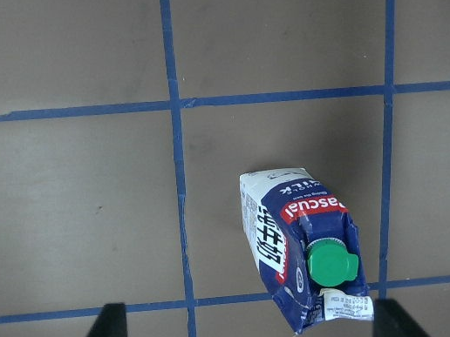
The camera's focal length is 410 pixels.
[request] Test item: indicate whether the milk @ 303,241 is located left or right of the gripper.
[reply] right
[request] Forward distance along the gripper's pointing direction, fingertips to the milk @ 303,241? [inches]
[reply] 5.0 in
